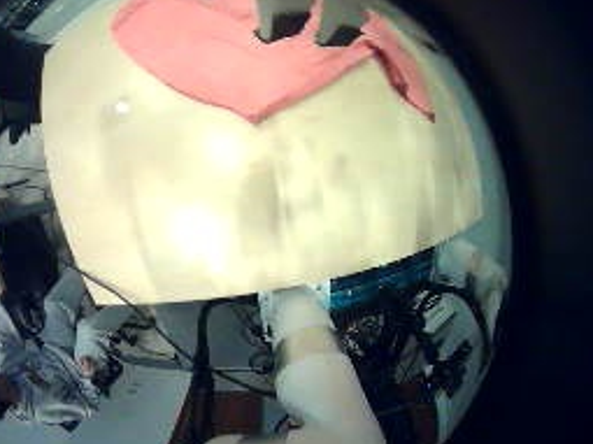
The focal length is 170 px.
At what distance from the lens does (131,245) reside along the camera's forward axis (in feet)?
0.63

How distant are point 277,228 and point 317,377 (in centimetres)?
18.9

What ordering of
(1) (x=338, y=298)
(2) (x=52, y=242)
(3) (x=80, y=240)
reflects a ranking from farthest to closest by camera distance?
(2) (x=52, y=242)
(1) (x=338, y=298)
(3) (x=80, y=240)

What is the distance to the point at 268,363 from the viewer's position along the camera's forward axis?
495 millimetres

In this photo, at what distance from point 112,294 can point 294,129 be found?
0.45 m

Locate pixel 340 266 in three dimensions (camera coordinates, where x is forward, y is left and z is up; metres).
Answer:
(0.300, -0.075, -0.068)

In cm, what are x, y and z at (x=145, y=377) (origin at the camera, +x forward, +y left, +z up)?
(73.0, 110.6, -141.1)

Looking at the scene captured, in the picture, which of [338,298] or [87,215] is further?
[338,298]

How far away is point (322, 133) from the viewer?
0.838ft

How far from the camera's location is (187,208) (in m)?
0.21

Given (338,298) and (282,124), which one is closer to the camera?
(282,124)

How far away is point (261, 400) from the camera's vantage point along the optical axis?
0.93 m

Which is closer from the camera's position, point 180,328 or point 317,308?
point 317,308

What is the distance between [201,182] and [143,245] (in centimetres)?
14.5

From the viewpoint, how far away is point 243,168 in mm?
229

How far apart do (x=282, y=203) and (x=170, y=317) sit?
1.630 feet

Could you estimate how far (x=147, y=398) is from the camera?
0.57 m

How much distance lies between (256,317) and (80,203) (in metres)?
0.54

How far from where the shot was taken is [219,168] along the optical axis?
0.22 metres

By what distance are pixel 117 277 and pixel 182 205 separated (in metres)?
0.21

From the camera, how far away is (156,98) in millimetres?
174

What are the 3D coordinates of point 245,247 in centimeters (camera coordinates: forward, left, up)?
(24.8, 7.2, -3.7)

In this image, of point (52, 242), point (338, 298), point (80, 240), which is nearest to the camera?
point (80, 240)
